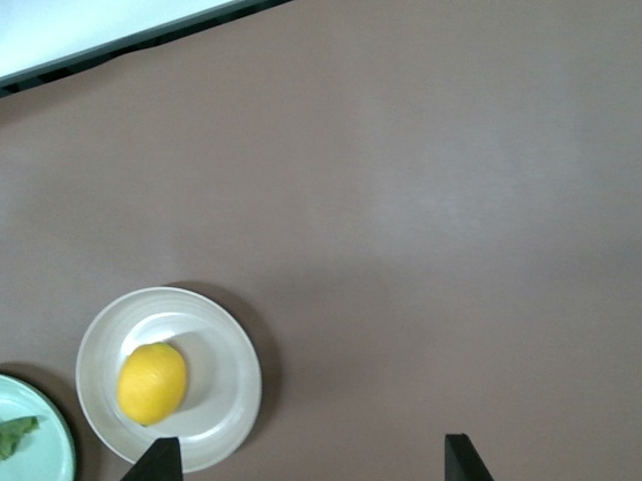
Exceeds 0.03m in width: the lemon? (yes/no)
Yes
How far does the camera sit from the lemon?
Around 0.434m
